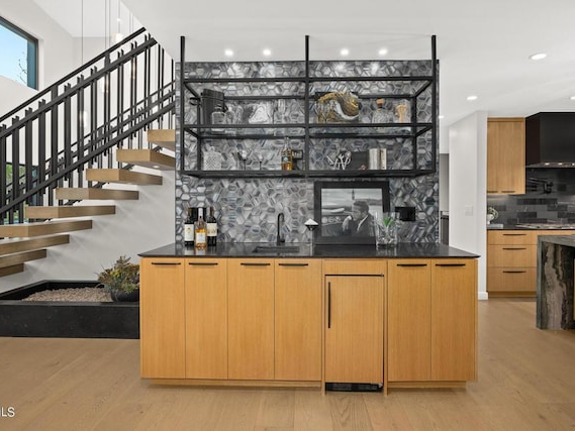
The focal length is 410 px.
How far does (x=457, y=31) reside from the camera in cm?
302

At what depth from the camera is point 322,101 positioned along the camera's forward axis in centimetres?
329

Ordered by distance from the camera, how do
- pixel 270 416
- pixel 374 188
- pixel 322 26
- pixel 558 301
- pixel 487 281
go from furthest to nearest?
pixel 487 281 → pixel 558 301 → pixel 374 188 → pixel 322 26 → pixel 270 416

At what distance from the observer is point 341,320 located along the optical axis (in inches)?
106

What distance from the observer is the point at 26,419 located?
2.36m

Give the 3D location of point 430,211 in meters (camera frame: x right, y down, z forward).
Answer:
(1.24, -0.03, 3.51)

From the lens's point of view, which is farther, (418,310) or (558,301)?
(558,301)

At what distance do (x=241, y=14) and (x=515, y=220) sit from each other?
5445 millimetres

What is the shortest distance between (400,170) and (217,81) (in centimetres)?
156

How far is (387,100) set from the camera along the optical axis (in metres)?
3.56

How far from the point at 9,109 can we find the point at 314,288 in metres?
5.70

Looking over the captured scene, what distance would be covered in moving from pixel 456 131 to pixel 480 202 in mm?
1216

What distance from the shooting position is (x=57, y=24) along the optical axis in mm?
7174

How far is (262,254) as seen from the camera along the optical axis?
274 centimetres

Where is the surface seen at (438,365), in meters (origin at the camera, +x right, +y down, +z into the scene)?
(0.99, 0.99, 2.67)

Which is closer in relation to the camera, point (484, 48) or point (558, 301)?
point (484, 48)

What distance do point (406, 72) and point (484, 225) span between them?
2819mm

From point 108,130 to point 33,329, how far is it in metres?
2.15

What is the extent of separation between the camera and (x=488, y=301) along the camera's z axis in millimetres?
5385

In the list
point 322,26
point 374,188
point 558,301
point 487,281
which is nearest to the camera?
point 322,26

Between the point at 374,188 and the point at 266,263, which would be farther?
the point at 374,188

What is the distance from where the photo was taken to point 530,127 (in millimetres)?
5807

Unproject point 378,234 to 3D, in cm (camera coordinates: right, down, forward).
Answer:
(72, 15, 324)
